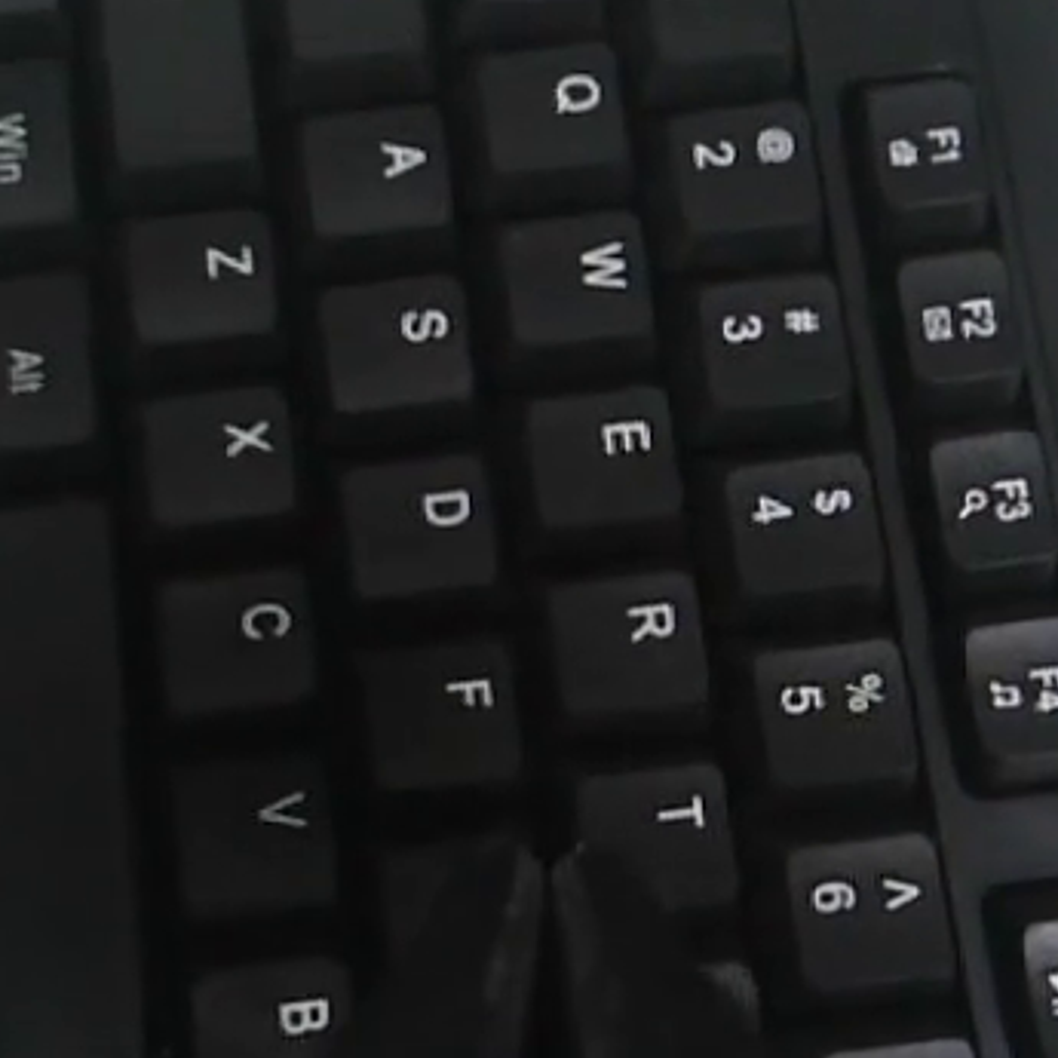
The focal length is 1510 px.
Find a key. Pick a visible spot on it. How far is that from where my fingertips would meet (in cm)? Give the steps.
Where the fingertips would meet: at (545, 1040), depth ≈ 12.0 cm
Key: at (176, 78), depth ≈ 15.5 cm
Forward = object depth - fingertip depth = 15.5 - 12.0 = 3.5 cm
Right of the fingertips ≈ -3.7 cm
Down from the fingertips ≈ -8.9 cm
Total distance = √(forward² + right² + down²) = √(3.5² + (-3.7)² + (-8.9)²) = 10.3 cm
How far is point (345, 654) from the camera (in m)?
0.146
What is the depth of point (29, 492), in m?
0.150
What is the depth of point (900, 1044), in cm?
13.9
